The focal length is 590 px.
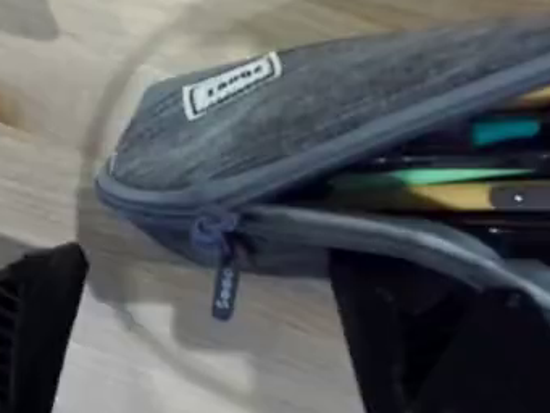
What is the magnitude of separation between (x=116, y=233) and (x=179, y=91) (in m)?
0.080

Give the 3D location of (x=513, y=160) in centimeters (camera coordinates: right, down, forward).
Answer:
(8.3, -1.6, 22.1)

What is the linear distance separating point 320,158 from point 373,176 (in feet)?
0.151

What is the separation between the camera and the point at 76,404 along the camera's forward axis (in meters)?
0.286

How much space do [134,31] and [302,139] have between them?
10.2cm

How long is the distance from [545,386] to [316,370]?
171 millimetres

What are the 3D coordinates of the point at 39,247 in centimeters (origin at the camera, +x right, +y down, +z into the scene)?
(-11.1, 1.9, 26.8)

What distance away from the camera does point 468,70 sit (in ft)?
0.539

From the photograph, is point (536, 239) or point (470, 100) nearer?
point (470, 100)

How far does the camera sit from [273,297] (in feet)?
0.899

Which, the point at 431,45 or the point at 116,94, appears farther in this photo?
the point at 116,94

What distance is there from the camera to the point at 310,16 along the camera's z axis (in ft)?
0.810

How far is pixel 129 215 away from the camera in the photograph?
0.204m

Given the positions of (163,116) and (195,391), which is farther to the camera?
(195,391)

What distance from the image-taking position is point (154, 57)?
0.250 metres

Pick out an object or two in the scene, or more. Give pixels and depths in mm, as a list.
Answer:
- open bag [387, 146]: 189 mm

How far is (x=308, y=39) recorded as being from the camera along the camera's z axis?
0.817 ft

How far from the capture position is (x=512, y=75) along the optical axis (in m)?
0.157
